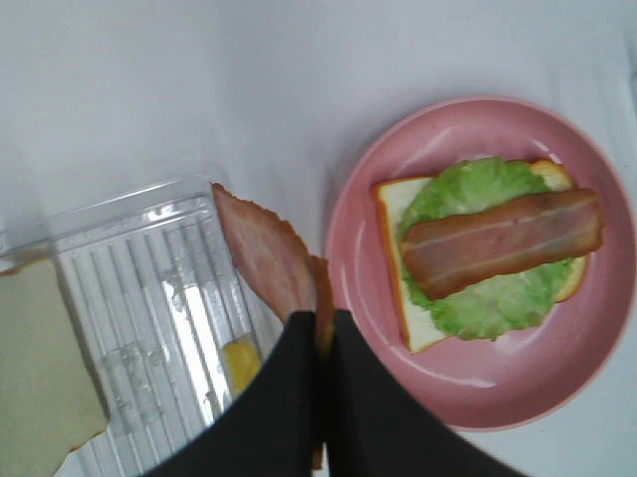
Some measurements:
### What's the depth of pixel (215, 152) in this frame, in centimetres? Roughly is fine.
32

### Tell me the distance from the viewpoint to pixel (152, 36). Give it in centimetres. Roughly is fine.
31

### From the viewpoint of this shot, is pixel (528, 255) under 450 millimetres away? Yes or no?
Yes

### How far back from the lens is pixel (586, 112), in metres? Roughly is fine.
0.35

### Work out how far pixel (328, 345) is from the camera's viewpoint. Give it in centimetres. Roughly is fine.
10

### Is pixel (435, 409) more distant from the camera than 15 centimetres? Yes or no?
Yes

